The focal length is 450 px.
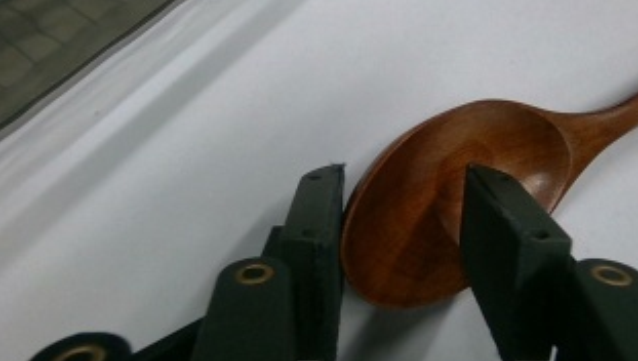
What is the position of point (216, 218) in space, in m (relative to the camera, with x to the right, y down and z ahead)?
(-0.027, 0.010, 0.122)

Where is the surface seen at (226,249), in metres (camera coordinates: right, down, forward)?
(-0.024, 0.018, 0.119)

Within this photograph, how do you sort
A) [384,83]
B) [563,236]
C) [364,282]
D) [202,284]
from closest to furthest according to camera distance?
[563,236]
[364,282]
[202,284]
[384,83]

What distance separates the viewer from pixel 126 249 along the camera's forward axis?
0.395 ft

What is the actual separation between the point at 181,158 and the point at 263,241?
35 mm

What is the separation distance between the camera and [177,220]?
123 mm

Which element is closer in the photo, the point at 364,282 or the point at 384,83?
the point at 364,282

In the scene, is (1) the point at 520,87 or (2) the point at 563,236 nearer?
(2) the point at 563,236

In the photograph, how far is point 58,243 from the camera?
4.81 inches

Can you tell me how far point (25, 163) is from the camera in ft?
0.433

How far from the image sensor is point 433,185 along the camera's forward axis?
101mm

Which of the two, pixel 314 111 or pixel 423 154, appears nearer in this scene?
pixel 423 154

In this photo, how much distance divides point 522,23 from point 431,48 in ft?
0.111

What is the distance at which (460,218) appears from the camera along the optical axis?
0.318 ft

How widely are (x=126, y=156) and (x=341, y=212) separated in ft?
0.232

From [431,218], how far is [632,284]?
4.3 centimetres

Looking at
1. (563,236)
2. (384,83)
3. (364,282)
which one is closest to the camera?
(563,236)

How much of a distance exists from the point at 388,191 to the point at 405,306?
0.026 metres

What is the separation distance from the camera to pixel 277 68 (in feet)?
0.462

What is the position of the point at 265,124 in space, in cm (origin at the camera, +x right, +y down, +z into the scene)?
(-1.5, -1.7, 13.3)

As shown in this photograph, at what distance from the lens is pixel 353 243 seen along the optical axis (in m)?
0.095

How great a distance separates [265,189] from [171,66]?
53 mm

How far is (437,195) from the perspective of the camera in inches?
3.94
